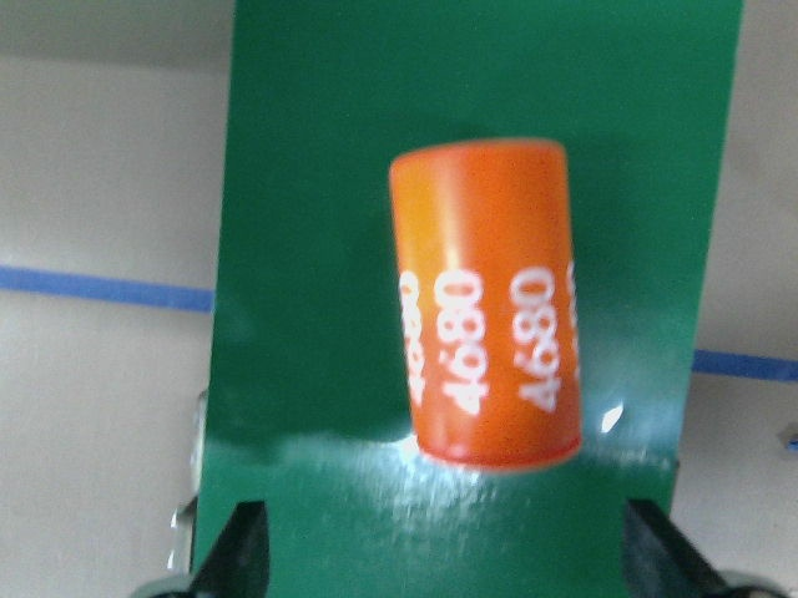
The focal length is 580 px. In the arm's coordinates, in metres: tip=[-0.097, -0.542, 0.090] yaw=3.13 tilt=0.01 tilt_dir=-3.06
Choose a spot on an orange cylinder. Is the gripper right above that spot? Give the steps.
Orange cylinder: pixel (480, 206)
Going straight down, the gripper lands at: (441, 480)
Offset right in the image: about 0.007 m
Offset up in the image: about 0.082 m
Image right, in the arm's axes = (cos(yaw), sin(yaw)) = (cos(3.13), sin(3.13)) = (-1.000, 0.012)
Image up, in the arm's axes = (-sin(yaw), cos(yaw)) = (-0.012, -1.000)
Move = offset right * image right + offset up * image up = 0.007 * (-1.000, 0.012) + 0.082 * (-0.012, -1.000) = (-0.008, -0.082) m
Goal = tip + move = (-0.097, -0.542) + (-0.008, -0.082) = (-0.105, -0.624) m
Length of the move = sqrt((-0.008)^2 + (-0.082)^2) = 0.082 m
Lined up (within 0.02 m)? 0.082 >= 0.02, so no
